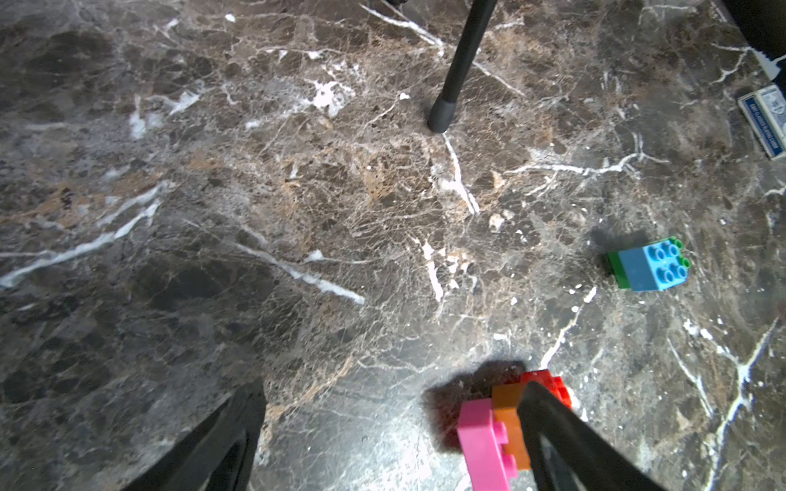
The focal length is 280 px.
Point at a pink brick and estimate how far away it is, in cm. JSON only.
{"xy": [492, 469], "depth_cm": 14.6}
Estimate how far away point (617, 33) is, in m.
0.343
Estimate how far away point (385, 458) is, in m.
0.162
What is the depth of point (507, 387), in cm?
18.2
